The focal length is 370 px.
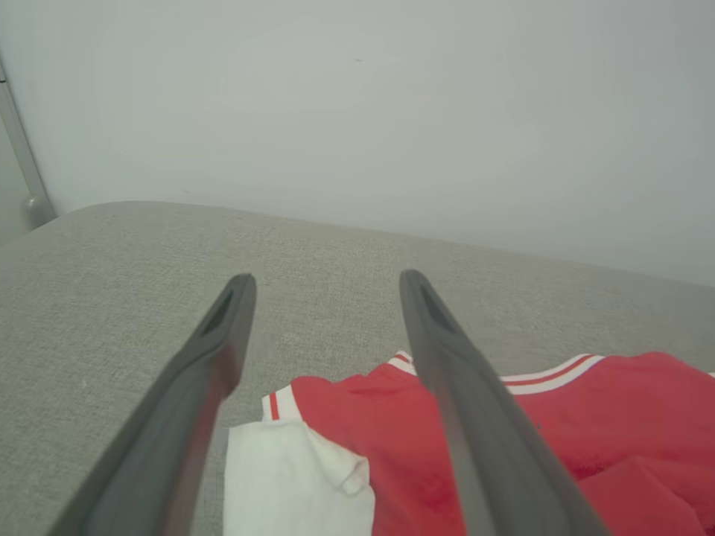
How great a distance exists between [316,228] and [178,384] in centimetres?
35.2

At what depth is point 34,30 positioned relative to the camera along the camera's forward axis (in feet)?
1.60

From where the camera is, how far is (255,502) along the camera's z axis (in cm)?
16.8

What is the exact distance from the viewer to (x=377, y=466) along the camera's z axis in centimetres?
16.7

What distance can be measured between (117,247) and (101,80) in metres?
0.36

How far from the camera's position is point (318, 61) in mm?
478

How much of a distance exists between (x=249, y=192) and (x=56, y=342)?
0.41 m

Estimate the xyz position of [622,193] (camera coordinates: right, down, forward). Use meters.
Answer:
(0.389, -0.109, 0.535)

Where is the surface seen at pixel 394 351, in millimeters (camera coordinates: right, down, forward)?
(25, 57, 256)

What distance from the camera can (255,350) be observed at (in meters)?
0.24

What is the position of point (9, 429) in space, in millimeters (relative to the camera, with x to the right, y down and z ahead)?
(-184, 86, 181)

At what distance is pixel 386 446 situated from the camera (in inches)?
6.87

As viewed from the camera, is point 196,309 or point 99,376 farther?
point 196,309

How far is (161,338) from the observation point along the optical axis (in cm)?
24.2

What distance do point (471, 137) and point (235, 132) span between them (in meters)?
0.35

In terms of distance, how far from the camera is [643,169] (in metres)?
0.51

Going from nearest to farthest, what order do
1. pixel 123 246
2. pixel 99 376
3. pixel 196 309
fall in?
pixel 99 376
pixel 196 309
pixel 123 246

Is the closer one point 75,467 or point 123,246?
point 75,467

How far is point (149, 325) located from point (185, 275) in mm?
63

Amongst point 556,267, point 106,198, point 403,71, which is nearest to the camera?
point 556,267

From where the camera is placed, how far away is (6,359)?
215 mm

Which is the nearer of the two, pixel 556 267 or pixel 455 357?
pixel 455 357

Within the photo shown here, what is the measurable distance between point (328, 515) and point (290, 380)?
0.08 m
